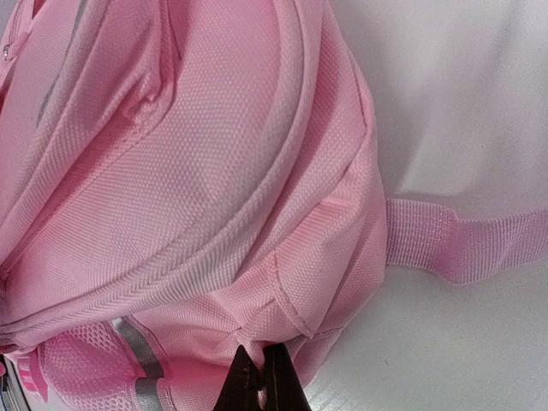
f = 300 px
I'd like to know the distance between the point at (479, 50) and the grey reflective strip at (138, 343). Measure in cm. Digits only.
=> 20.2
The point at (26, 174) or the point at (479, 50), which one's closer?
=> point at (26, 174)
From the viewpoint of this shot, is the grey reflective strip at (138, 343) under 5 cm away? Reply YES or NO.
=> NO
